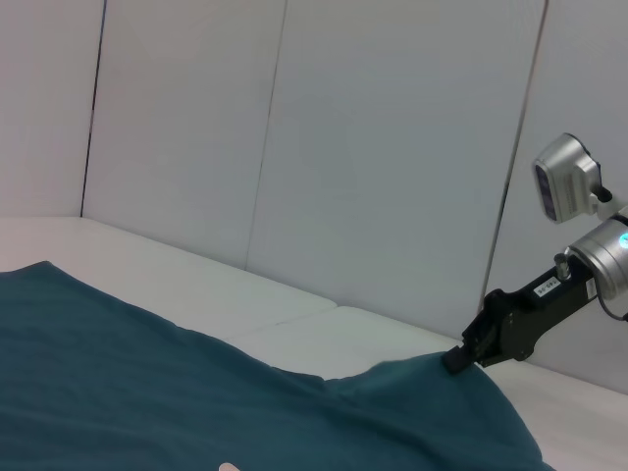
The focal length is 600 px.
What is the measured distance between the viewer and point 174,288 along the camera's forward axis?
800 mm

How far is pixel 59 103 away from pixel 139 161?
0.170 meters

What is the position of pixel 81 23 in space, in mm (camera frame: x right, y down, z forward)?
(-400, -384, 1070)

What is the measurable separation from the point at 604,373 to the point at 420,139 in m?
0.374

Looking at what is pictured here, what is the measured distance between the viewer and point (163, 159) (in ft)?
3.497

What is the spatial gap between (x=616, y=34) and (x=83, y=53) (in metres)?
0.859

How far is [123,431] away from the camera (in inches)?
16.42

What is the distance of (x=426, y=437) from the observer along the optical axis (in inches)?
18.09

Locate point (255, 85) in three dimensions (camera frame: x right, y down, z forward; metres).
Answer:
(-0.084, -0.247, 0.962)

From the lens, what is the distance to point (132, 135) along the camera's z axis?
1.094 metres

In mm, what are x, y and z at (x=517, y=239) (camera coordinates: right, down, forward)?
(268, 0, 768)

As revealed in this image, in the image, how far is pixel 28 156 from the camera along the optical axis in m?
1.048

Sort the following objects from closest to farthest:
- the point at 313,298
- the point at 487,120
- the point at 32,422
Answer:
the point at 32,422 → the point at 487,120 → the point at 313,298

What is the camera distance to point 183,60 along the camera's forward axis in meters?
1.028

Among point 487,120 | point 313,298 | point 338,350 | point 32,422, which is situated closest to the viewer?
point 32,422

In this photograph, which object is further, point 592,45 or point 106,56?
point 106,56

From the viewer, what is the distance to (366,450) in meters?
0.446

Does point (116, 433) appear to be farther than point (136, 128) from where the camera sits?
No

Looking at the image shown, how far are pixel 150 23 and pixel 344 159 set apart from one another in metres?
0.452

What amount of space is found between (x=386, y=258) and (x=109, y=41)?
0.660 m

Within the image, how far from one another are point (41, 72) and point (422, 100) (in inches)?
25.67

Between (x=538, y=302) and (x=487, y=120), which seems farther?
(x=487, y=120)

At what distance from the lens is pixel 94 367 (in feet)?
1.681
